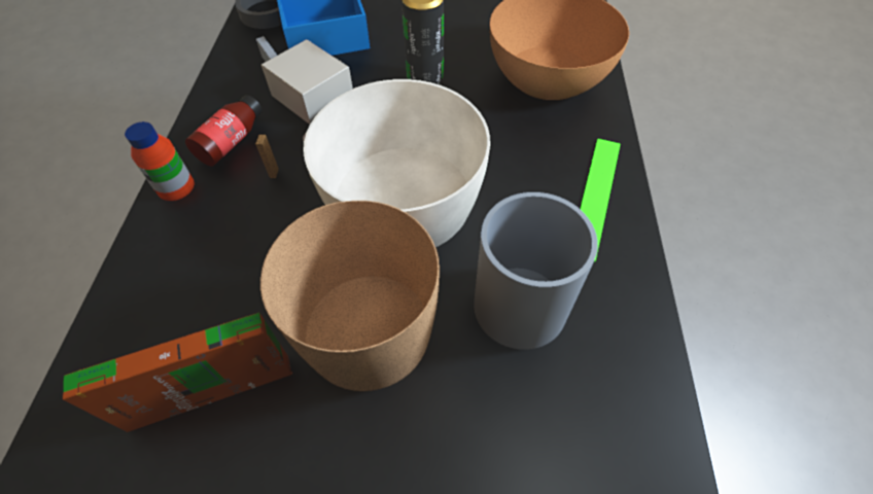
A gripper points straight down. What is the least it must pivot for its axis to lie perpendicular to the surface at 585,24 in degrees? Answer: 67
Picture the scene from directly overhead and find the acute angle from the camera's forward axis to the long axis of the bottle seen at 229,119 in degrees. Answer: 29
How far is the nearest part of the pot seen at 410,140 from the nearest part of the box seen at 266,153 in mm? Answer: 70
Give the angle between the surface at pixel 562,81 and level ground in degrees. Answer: 78
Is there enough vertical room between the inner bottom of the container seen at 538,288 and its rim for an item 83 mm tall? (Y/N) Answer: Y
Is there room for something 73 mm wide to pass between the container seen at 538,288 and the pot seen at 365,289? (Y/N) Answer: N
